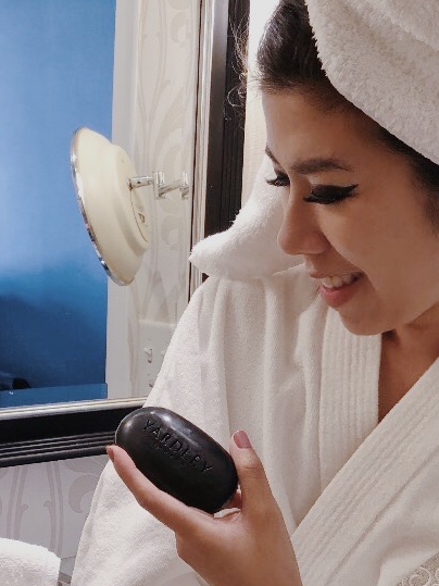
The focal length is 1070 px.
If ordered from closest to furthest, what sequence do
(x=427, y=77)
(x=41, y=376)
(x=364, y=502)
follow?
(x=427, y=77)
(x=364, y=502)
(x=41, y=376)

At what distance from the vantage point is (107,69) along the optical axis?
1405 millimetres

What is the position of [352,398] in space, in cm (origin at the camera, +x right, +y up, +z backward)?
(13, -10, -103)

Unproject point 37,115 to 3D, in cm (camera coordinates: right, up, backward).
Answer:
(-22, 21, -132)

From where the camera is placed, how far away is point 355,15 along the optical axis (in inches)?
32.0

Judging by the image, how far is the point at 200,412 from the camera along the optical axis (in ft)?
3.41

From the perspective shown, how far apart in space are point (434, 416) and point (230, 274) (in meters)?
0.25

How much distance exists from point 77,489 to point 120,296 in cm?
27

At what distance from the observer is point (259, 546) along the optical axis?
80 cm

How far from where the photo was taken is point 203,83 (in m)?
1.54

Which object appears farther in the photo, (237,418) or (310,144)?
(237,418)

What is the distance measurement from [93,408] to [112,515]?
0.41 meters

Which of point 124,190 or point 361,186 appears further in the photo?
point 124,190

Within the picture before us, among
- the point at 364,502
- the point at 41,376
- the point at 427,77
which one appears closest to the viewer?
the point at 427,77

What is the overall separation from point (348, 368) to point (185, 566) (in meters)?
0.25

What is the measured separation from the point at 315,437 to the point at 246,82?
2.22 feet

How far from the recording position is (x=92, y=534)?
1020 millimetres

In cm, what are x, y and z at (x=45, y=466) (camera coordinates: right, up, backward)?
(-23, -23, -141)

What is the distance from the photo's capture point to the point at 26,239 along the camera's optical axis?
132cm

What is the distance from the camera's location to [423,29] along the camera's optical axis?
0.79 meters

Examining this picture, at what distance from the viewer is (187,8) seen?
151 centimetres
